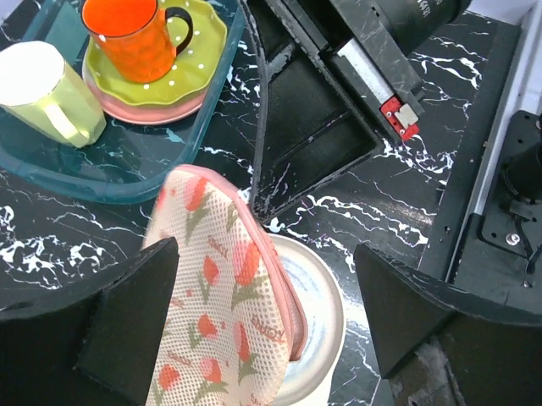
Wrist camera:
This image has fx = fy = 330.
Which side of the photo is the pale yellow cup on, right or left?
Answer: left
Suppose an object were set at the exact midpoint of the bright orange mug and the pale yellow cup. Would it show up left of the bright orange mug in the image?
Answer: yes
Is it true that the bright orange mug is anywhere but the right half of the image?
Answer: yes
